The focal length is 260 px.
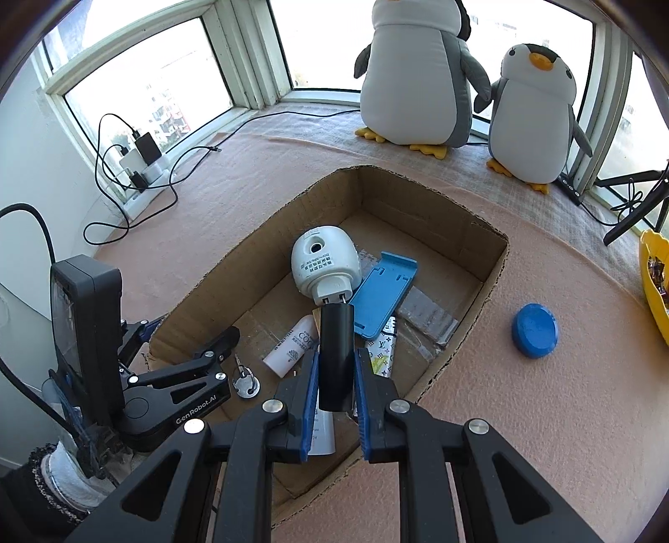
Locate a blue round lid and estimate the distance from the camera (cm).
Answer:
[535,336], 16.9 cm

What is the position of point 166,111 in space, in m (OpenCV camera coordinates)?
(-0.384, -0.405, 0.383)

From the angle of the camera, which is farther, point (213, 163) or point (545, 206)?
point (213, 163)

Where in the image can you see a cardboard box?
(489,267)

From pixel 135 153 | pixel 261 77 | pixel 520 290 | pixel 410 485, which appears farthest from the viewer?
pixel 261 77

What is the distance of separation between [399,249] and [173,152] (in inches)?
21.68

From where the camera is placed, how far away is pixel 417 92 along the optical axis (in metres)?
0.258

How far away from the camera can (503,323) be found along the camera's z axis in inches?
7.62

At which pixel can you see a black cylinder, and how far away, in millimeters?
(335, 355), 117 millimeters

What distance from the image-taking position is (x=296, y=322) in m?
0.221

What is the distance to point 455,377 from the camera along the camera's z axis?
0.181 metres

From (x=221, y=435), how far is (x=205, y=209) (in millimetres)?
352

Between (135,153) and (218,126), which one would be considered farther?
(218,126)

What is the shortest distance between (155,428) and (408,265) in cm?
22.1

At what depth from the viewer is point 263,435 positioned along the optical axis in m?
0.065

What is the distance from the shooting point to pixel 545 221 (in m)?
0.241

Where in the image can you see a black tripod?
[642, 209]

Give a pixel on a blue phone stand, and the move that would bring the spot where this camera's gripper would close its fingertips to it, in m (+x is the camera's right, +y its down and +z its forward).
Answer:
[383, 299], offset (0.037, -0.029, 0.073)

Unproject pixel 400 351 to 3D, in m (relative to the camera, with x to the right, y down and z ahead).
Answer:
(0.051, 0.047, 0.193)

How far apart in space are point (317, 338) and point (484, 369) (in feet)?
0.457

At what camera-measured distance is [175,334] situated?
0.185m

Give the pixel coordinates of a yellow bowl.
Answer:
(654, 280)

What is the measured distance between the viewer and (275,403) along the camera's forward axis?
0.262ft
